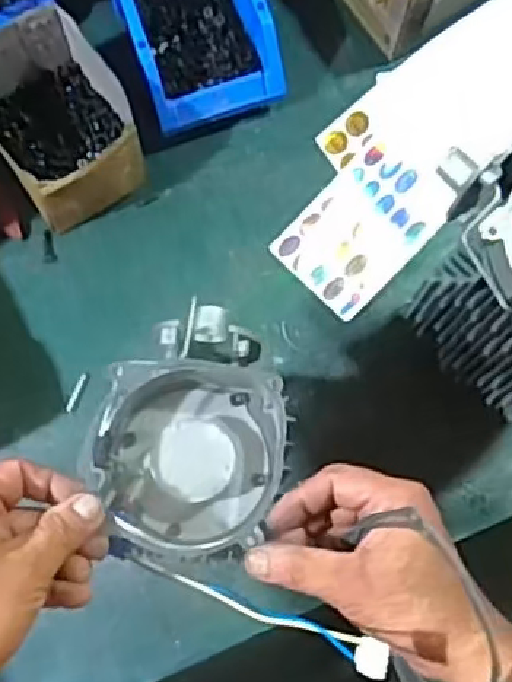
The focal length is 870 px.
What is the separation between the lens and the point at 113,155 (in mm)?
704

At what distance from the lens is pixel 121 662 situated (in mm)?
685

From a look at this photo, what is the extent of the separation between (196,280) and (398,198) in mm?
185

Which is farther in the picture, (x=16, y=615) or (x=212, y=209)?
(x=212, y=209)

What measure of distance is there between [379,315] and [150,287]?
0.20 metres

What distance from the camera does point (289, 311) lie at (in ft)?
2.47

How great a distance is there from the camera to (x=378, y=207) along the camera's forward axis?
29.47 inches

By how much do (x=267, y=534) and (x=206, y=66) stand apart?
449mm

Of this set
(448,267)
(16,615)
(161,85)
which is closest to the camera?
(16,615)

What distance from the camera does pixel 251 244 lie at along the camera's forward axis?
0.77 meters

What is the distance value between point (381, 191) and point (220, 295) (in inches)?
6.36

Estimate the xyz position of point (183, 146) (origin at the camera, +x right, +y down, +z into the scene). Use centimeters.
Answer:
(-6.7, -17.5, 79.5)

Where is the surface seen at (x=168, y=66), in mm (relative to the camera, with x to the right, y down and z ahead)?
(-78, -241, 776)

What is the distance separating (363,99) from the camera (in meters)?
0.78

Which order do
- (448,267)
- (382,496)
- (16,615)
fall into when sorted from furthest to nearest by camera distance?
(448,267)
(382,496)
(16,615)

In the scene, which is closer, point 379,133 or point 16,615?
point 16,615

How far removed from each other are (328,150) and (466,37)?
14.6 cm

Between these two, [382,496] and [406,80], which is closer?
[382,496]

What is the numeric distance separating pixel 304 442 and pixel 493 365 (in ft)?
0.53

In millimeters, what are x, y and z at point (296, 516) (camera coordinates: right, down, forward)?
(23, 101, 497)

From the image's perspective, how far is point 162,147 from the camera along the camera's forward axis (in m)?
0.79

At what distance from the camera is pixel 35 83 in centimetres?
77.7

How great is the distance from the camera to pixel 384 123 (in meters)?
0.77
